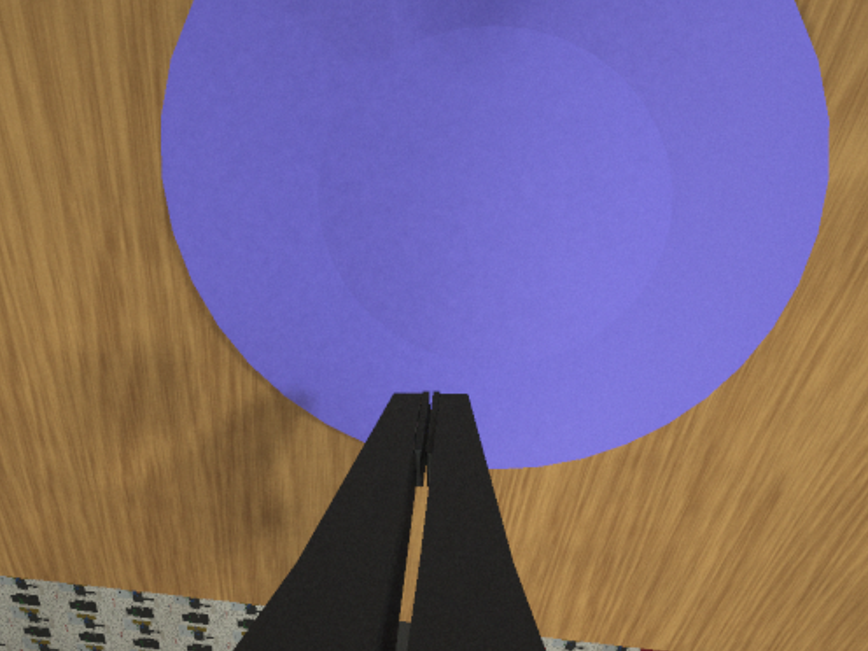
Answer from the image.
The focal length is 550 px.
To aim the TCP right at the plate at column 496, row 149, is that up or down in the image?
up
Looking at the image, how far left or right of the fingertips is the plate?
right by 0.017 m
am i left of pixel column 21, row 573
no
